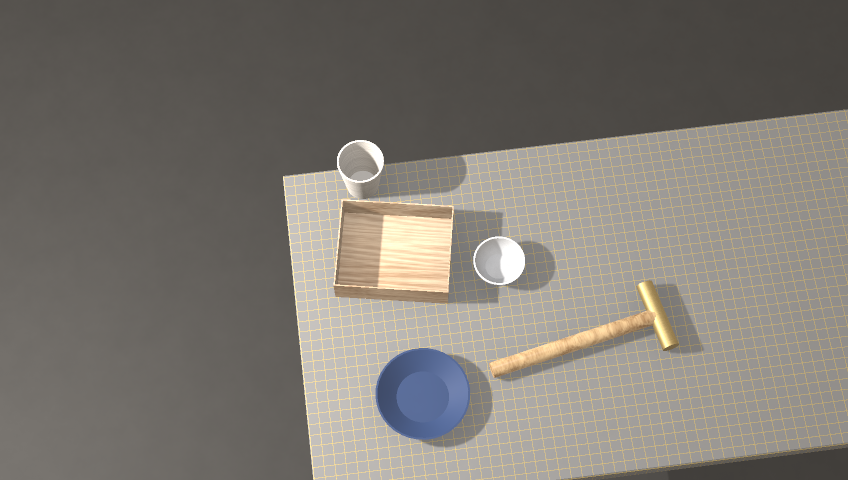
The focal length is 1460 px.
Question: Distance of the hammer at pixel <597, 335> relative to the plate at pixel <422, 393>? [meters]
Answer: ~0.28 m

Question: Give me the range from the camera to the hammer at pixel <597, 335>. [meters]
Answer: ~2.24 m

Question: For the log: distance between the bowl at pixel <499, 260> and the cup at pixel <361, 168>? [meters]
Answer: ~0.27 m

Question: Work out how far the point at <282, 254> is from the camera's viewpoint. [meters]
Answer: ~2.98 m

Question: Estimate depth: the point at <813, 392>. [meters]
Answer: ~2.23 m

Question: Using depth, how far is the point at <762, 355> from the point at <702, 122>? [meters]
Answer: ~0.94 m

